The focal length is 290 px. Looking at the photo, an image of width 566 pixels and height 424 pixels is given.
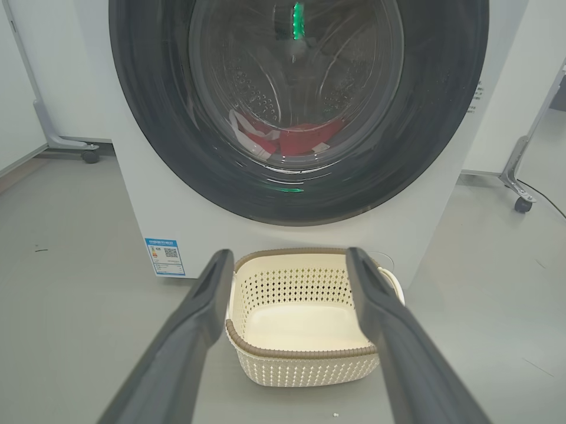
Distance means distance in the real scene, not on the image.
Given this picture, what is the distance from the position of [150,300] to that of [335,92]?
1.497 feet

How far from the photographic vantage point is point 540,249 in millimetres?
727

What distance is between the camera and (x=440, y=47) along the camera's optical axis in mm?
292

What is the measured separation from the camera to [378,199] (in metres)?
0.383

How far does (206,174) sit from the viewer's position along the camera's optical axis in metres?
0.367

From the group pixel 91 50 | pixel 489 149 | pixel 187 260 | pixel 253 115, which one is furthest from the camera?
pixel 489 149

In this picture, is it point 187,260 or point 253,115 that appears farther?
point 187,260

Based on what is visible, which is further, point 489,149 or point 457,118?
point 489,149

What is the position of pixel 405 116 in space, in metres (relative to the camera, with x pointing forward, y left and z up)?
(0.351, -0.150, 0.117)

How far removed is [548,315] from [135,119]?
31.75 inches

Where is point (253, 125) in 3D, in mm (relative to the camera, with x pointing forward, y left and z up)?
(387, 39, 116)

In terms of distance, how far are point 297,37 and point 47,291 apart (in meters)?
0.578

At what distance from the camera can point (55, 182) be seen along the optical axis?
2.410 ft

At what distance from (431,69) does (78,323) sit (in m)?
0.616

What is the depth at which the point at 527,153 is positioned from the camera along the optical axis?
1.204 meters

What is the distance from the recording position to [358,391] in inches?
16.85

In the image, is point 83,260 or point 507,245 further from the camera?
point 507,245

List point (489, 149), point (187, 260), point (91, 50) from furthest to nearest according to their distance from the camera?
point (489, 149) → point (187, 260) → point (91, 50)

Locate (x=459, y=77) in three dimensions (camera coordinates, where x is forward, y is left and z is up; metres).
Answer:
(0.296, -0.186, 0.142)

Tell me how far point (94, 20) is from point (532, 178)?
4.397 ft

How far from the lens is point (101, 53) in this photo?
0.999ft

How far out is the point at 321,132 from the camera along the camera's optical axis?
42.4 centimetres

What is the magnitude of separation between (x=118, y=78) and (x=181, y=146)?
0.311ft
